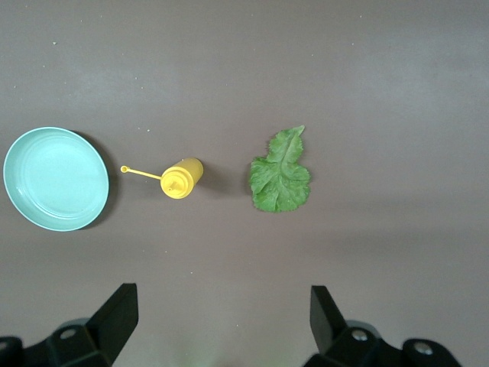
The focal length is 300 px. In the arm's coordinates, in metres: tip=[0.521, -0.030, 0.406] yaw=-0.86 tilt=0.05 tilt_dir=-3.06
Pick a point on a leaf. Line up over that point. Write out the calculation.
Leaf: at (279, 181)
Going straight down, the gripper lands at: (245, 182)
Gap right in the image ~ 0.064 m
Gap up in the image ~ 0.003 m
Image right, in the arm's axes = (cos(yaw), sin(yaw)) = (cos(-0.86), sin(-0.86)) = (0.652, -0.758)
Image up, in the arm's axes = (-sin(yaw), cos(yaw)) = (0.758, 0.652)
Move = gap right * image right + gap up * image up = 0.064 * (0.652, -0.758) + 0.003 * (0.758, 0.652) = (0.044, -0.047) m
Target = tip + move = (0.521, -0.030) + (0.044, -0.047) = (0.565, -0.077) m
Distance to move = sqrt(0.044**2 + (-0.047)**2) = 0.064 m
Lined up before moving (within 0.02 m)? 0.064 >= 0.02, so no
